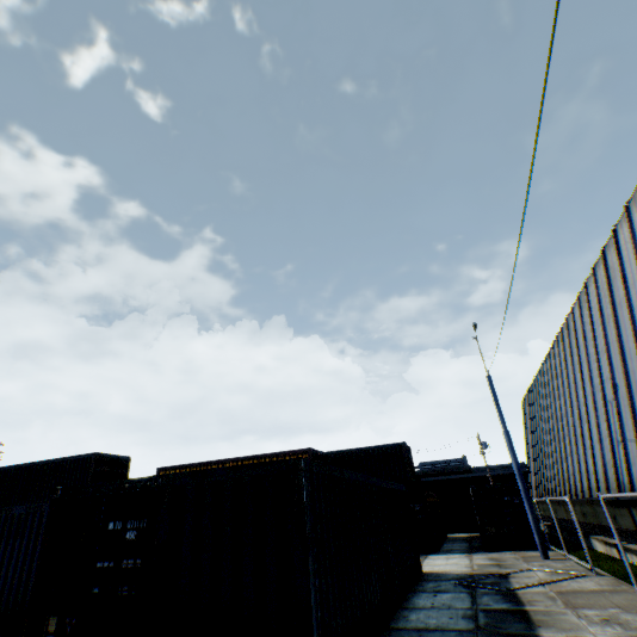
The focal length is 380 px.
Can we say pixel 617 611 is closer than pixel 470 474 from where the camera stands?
Yes

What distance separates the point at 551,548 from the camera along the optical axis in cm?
1943

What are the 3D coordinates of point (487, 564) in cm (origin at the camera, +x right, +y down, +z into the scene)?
(653, 973, 1564)

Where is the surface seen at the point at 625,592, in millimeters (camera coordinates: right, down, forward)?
(7536, 6800, 10078)

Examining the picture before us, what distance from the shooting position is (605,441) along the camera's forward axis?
17.5m

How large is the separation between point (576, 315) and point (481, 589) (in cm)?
1556

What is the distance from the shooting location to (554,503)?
2814cm

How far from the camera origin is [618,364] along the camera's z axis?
15.8 m

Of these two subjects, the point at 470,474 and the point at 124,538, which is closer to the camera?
the point at 124,538

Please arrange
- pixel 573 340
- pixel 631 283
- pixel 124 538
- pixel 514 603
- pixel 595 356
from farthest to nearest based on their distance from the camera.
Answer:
pixel 573 340, pixel 595 356, pixel 631 283, pixel 514 603, pixel 124 538

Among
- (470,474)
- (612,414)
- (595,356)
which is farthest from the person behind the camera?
(470,474)

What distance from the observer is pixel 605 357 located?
17166 millimetres

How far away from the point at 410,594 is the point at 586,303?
15452 millimetres

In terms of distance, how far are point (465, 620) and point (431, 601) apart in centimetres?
206

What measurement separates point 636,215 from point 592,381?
8.54 meters

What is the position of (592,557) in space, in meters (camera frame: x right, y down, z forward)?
(10.83, 9.59, 16.17)

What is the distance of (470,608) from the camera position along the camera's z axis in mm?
9345

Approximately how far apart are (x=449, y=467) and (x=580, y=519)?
1710 inches

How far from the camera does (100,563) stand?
20.5ft

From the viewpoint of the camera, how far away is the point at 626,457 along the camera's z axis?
1518 centimetres

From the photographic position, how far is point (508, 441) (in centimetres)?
1822

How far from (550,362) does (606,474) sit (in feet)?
38.5
